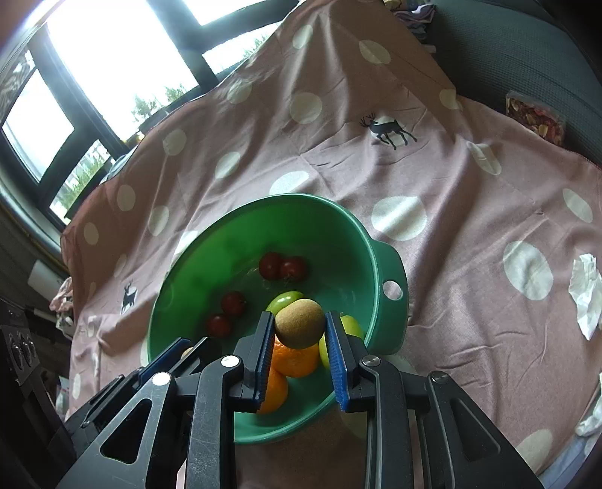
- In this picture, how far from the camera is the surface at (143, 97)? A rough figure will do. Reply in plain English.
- Its depth is about 78 cm.
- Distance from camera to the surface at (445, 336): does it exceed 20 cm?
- no
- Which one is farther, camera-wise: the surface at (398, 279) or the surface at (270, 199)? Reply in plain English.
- the surface at (270, 199)
